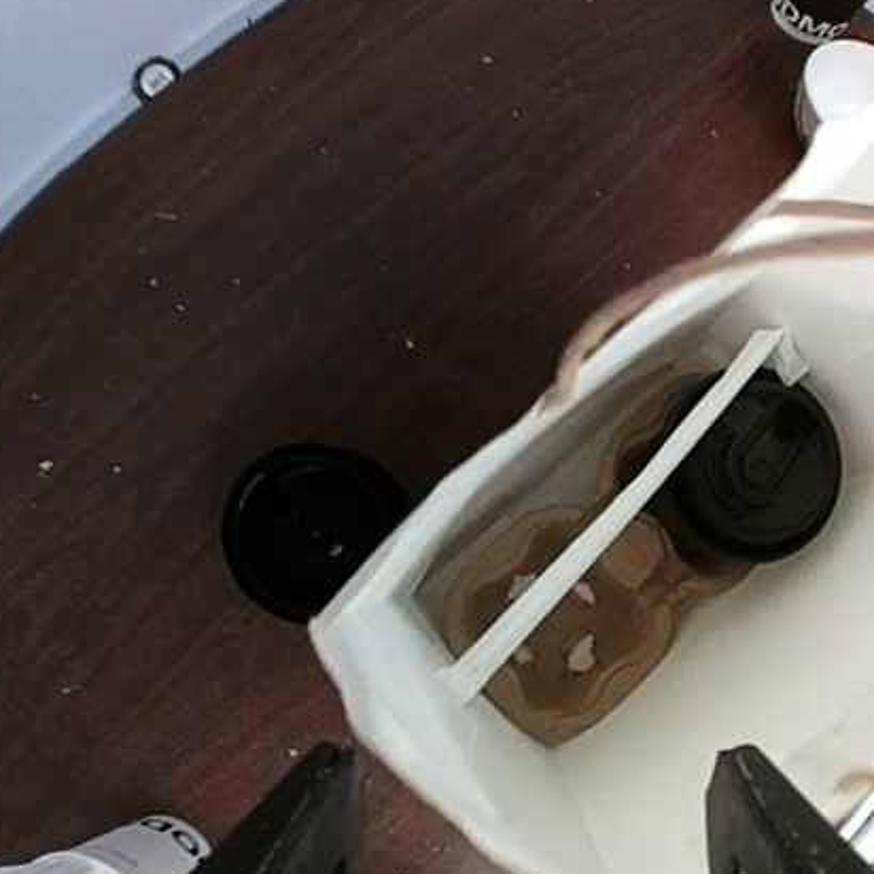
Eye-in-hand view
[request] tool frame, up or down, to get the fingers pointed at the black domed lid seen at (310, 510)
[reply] Down
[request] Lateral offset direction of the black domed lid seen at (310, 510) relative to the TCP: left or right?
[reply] Left
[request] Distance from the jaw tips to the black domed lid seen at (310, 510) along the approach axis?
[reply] Approx. 9.2 inches
